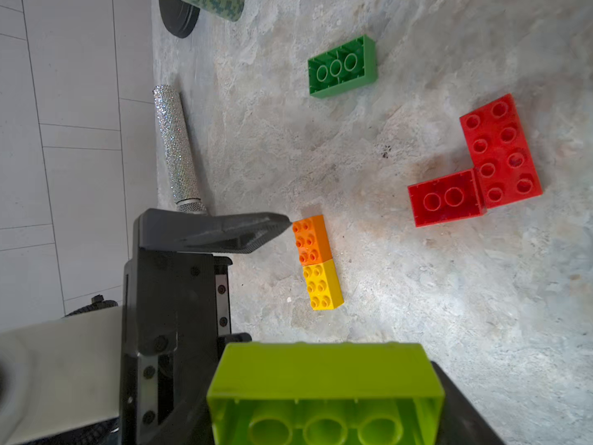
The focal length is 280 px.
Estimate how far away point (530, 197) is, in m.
0.180
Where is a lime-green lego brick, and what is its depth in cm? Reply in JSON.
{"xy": [322, 387], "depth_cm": 7.0}
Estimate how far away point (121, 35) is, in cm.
54.1
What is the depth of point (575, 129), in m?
0.176
